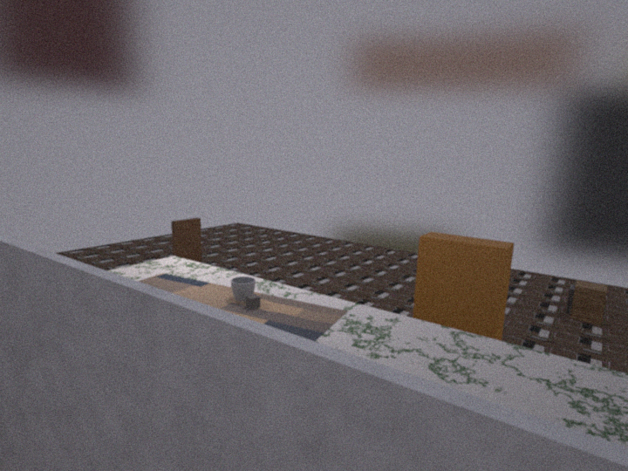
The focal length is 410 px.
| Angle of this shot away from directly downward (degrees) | 79° |
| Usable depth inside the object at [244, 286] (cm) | 5 cm |
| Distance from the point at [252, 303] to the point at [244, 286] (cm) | 6 cm |
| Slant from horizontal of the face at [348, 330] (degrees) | 0° |
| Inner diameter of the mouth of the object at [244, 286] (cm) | 6 cm |
